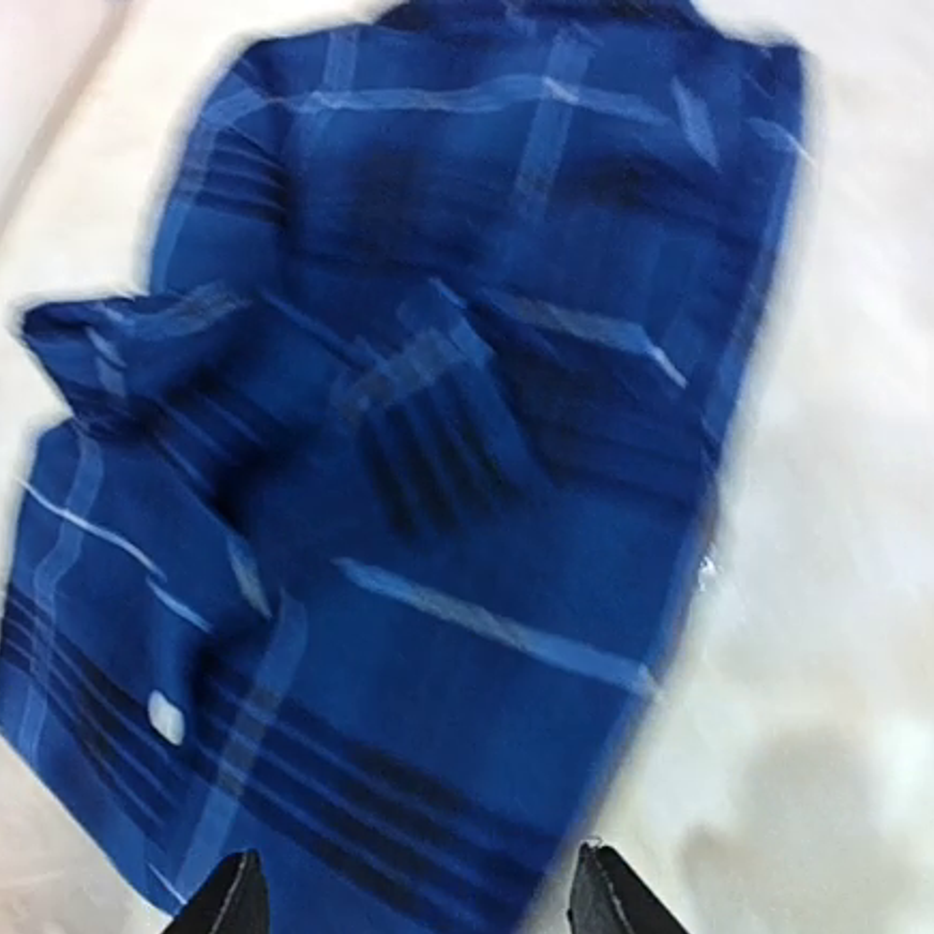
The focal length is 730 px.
Which side of the white button at column 166, row 718 do I put my fingers on to slide it closer to the gripper, left or right, in the camera view?
Answer: left
If the arm jogs its gripper a bit to the right in the camera image, does that move it away from or toward the white button at column 166, row 718?
Answer: away from
